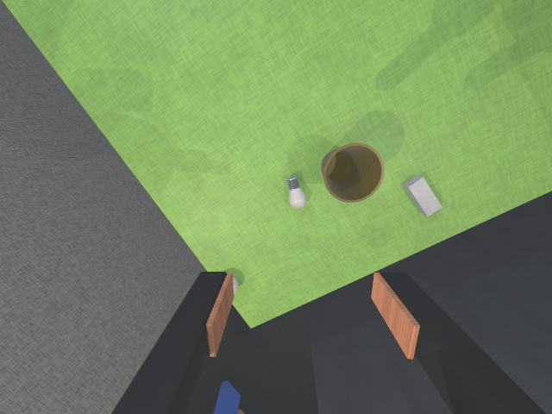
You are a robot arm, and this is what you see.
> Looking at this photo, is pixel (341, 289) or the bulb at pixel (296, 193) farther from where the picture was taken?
pixel (341, 289)
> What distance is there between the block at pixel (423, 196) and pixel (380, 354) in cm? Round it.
about 47 cm
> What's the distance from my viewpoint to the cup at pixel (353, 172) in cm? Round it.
about 33 cm
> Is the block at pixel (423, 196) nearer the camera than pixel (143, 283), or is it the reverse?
the block at pixel (423, 196)
